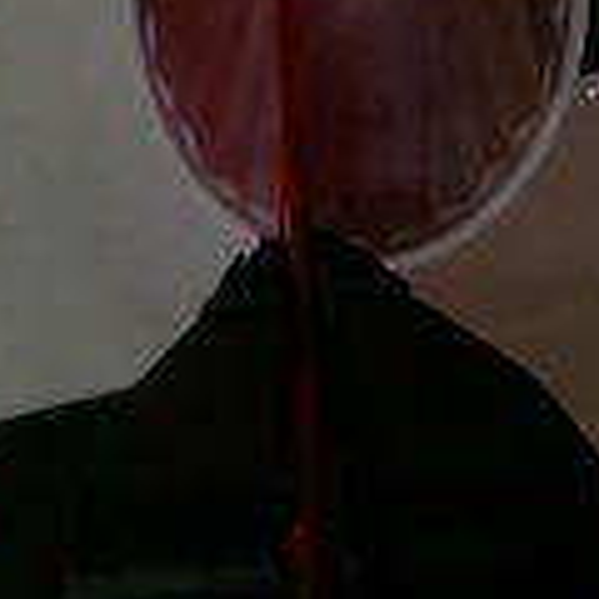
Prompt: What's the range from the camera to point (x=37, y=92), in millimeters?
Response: 312 mm

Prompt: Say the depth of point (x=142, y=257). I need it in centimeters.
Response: 34.9 cm

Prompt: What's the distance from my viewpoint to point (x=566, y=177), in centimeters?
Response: 31.3 cm

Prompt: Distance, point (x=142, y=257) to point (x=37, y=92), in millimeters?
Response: 72 mm

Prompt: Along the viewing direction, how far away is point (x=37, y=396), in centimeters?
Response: 40.0 cm

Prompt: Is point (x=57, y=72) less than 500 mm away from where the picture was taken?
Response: yes

